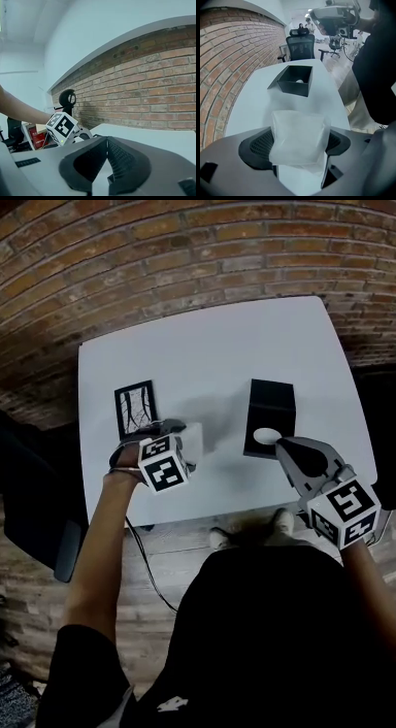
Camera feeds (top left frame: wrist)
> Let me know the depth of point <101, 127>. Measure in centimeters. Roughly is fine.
68 cm.
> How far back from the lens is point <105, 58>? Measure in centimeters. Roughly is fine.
66 cm.
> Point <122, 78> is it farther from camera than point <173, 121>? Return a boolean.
True
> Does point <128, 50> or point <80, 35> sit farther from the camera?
Point <80, 35>.
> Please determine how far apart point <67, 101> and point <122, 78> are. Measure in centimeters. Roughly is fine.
55 cm.
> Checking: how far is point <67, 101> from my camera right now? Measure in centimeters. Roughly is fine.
74 cm.
